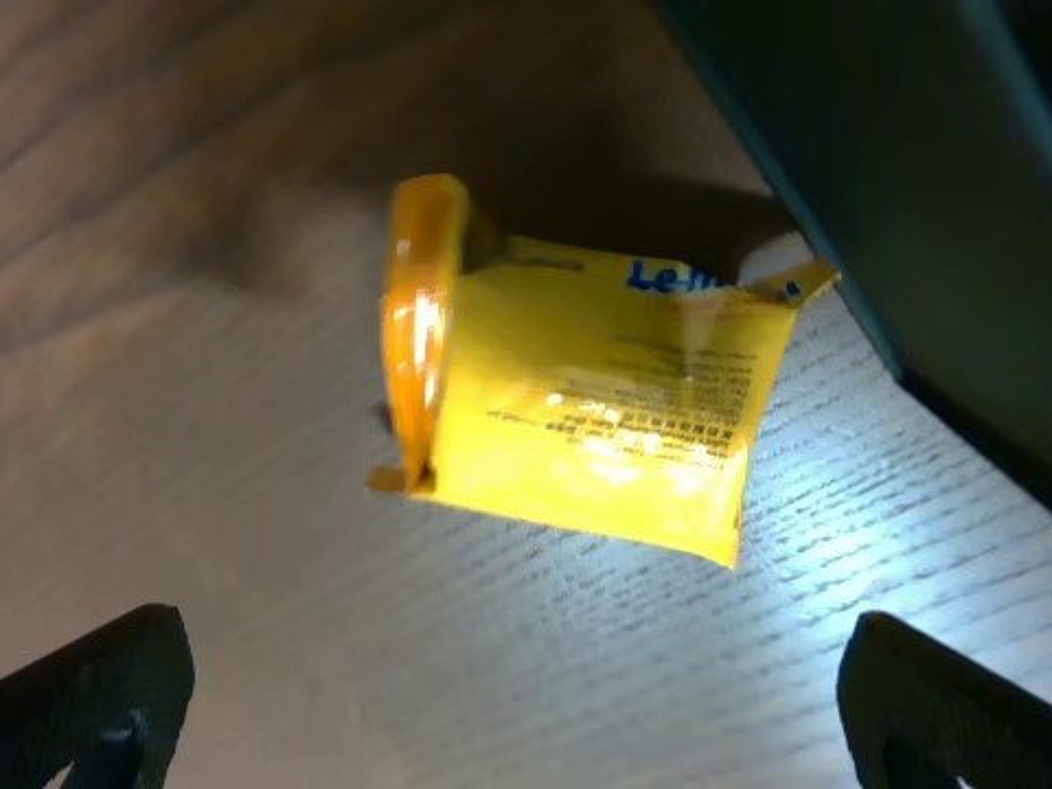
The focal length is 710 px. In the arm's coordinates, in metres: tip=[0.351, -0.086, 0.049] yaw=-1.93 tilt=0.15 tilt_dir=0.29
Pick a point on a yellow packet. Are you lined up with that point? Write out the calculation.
Yellow packet: at (579, 360)
Spot straight below the gripper: (522, 518)
Gap right in the image ≈ 0.010 m
Gap up in the image ≈ 0.031 m
Image right, in the arm's axes = (cos(yaw), sin(yaw)) = (cos(-1.93), sin(-1.93)) = (-0.352, -0.936)
Image up, in the arm's axes = (-sin(yaw), cos(yaw)) = (0.936, -0.352)
Move = gap right · image right + gap up · image up = 0.010 · (-0.352, -0.936) + 0.031 · (0.936, -0.352) = (0.025, -0.020) m
New position = tip + move = (0.351, -0.086) + (0.025, -0.020) = (0.376, -0.106) m
Length of the move = √(0.025² + (-0.020)²) = 0.032 m
Lined up (within 0.02 m)? 0.032 ≥ 0.02, so no
